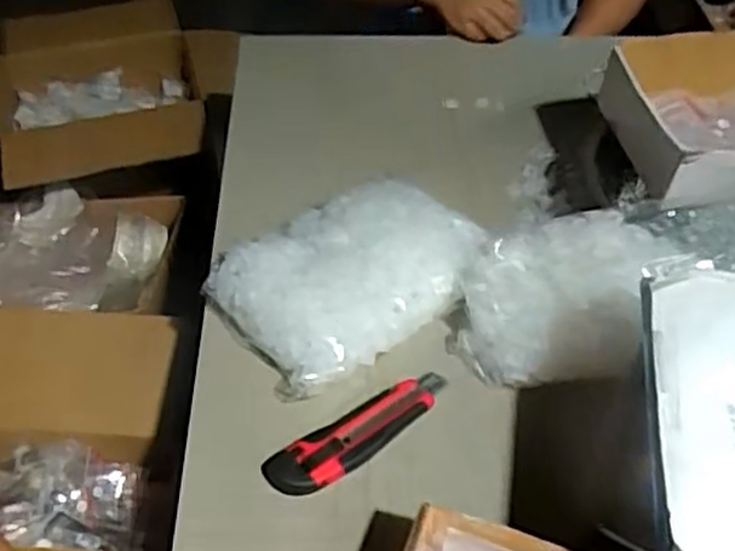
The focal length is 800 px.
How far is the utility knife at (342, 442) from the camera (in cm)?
60.4
